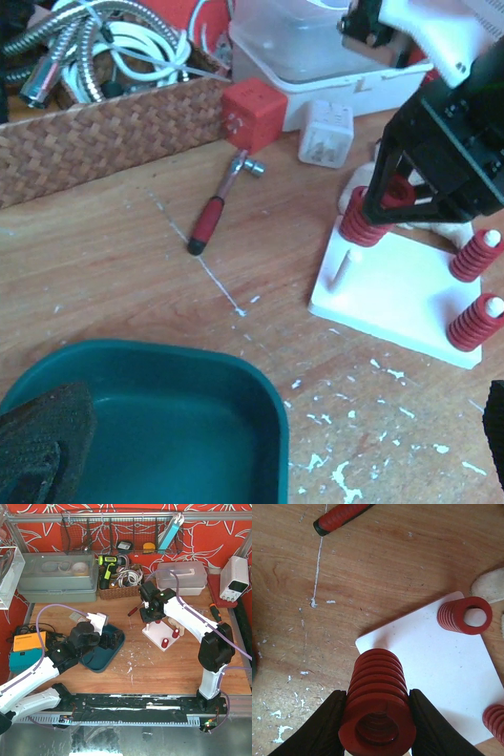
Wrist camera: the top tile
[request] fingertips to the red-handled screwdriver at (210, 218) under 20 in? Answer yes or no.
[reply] Yes
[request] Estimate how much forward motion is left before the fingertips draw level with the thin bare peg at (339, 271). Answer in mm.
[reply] Still 237 mm.
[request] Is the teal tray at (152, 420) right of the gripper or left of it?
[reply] Confirmed: left.
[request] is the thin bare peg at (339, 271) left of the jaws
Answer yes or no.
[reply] No
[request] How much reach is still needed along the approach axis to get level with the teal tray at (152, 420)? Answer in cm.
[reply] I'd say 14.0 cm.
